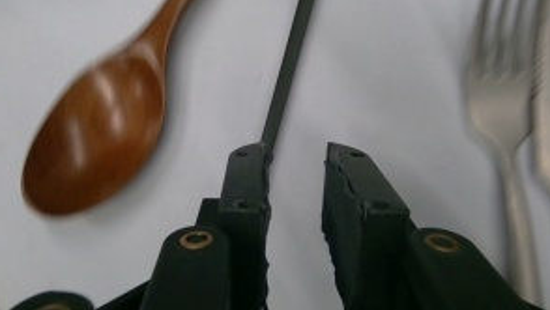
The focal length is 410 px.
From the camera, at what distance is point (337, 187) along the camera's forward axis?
0.300 feet

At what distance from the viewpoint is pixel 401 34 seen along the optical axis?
0.492 feet

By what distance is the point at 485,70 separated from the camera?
0.479ft

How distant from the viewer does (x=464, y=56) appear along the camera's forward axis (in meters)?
0.15

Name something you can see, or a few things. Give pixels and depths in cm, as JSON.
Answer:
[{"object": "fork", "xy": [502, 120], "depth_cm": 14.3}]

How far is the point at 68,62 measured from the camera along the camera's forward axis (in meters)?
0.16

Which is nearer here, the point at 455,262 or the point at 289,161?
the point at 455,262

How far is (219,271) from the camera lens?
62mm

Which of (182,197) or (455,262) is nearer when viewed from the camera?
(455,262)

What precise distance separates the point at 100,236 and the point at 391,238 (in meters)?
0.11

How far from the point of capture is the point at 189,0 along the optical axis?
15.1 cm

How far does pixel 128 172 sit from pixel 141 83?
3.2 centimetres

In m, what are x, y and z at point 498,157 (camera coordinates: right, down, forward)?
(0.076, 0.001, 0.142)

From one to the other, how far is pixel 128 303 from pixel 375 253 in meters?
0.04

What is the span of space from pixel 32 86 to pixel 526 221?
0.19 metres

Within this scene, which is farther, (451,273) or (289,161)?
(289,161)

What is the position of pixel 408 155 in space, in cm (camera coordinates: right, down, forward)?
(4.6, 0.0, 14.4)

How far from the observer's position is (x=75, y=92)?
0.14m
